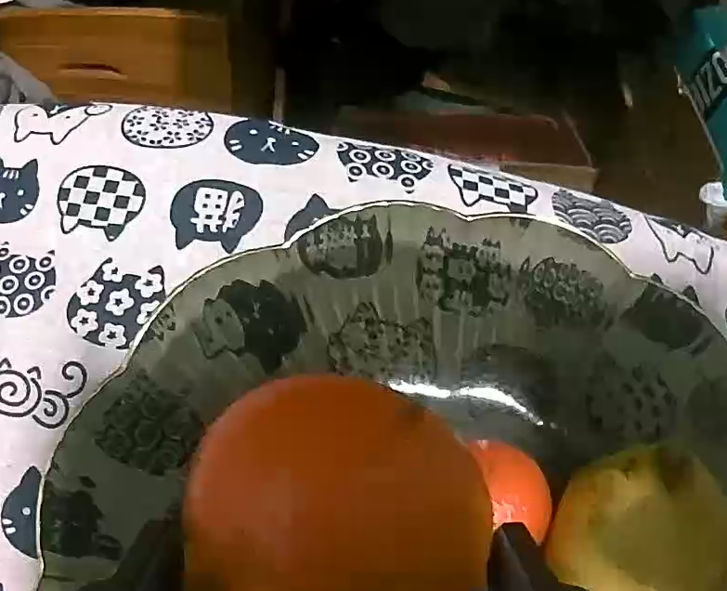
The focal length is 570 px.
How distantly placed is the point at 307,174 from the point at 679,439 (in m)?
0.183

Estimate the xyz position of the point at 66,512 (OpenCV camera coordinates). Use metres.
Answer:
(-0.083, 0.058, 0.134)

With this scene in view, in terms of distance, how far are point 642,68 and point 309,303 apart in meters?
0.484

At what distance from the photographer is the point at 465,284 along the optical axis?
0.221 meters

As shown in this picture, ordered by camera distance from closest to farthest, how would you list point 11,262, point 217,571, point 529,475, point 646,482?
point 217,571 → point 646,482 → point 529,475 → point 11,262

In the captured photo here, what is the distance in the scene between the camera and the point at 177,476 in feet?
0.594

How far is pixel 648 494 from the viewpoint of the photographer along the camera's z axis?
131mm

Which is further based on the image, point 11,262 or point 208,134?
point 208,134

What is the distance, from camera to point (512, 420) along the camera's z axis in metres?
0.207

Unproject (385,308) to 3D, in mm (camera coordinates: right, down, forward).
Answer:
(8, 5, 217)

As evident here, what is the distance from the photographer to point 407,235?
22.1 centimetres

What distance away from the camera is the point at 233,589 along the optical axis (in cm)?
8.6

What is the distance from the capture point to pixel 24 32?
1.887 ft

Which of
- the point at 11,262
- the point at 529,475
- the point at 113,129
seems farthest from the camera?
the point at 113,129

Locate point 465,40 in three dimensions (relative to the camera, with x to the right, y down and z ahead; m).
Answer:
(0.080, -0.200, 0.408)

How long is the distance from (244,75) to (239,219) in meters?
0.491

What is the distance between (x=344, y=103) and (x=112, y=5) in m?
0.311

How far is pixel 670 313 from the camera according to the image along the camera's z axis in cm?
22.5

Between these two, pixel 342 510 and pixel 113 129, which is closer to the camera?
pixel 342 510

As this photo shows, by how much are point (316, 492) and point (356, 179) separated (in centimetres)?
16.6

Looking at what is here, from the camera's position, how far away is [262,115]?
74.0cm

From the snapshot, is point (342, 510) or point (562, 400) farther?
point (562, 400)

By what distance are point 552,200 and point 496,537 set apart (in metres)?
0.180
